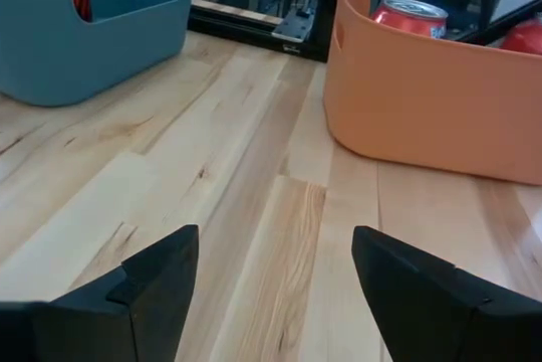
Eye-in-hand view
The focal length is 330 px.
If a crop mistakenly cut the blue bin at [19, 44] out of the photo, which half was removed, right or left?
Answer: left
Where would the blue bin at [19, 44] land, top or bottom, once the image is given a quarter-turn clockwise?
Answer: top
